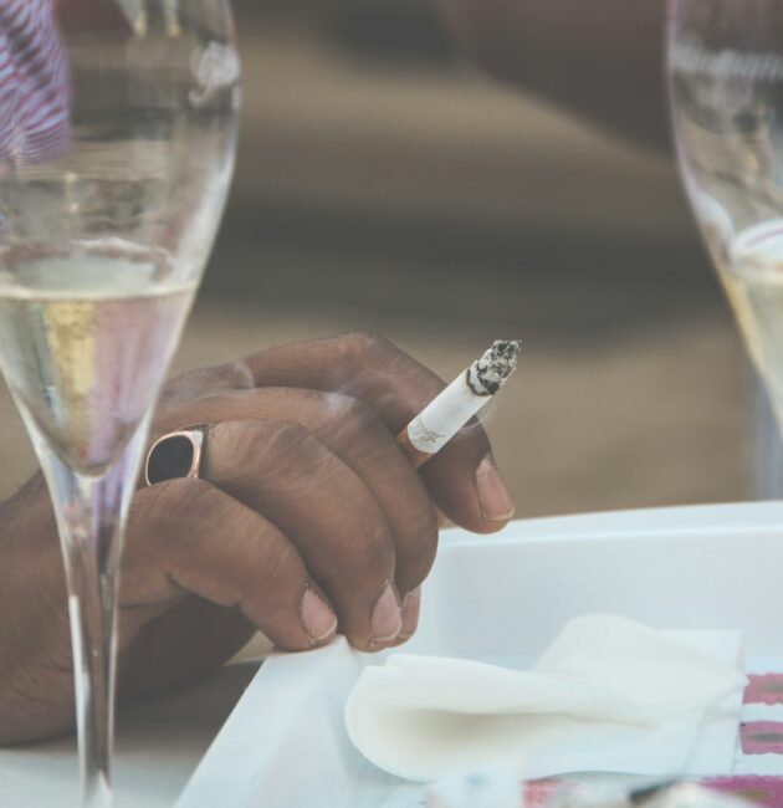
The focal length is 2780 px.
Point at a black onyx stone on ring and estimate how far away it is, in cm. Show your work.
Position in the image: (175, 455)
Edges: (147, 479), (205, 431)
Span in the image = √((205 − 147)² + (479 − 431)²) = 75 px
True span ≈ 1.7 cm
Distance = focal length × true span / span in the image = 2780 × 1.7 / 75 = 63.0 cm
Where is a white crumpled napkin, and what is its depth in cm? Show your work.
Position in the image: (558, 705)
Edges: (346, 720), (741, 694)
Span in the image = √((741 − 346)² + (720 − 694)²) = 396 px
True span ≈ 8.3 cm
Distance = focal length × true span / span in the image = 2780 × 8.3 / 396 = 58.3 cm
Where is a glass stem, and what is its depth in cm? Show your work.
Position in the image: (93, 594)
Edges: (93, 807), (146, 419)
Span in the image = √((146 − 93)² + (807 − 419)²) = 392 px
True span ≈ 7.3 cm
Distance = focal length × true span / span in the image = 2780 × 7.3 / 392 = 51.8 cm
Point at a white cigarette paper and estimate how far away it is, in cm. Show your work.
Position in the image: (459, 402)
Edges: (408, 454), (518, 342)
Span in the image = √((518 − 408)² + (454 − 342)²) = 157 px
True span ≈ 3.4 cm
Distance = focal length × true span / span in the image = 2780 × 3.4 / 157 = 60.2 cm
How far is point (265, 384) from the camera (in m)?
0.640
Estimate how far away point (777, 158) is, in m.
0.497
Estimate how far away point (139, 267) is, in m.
0.494
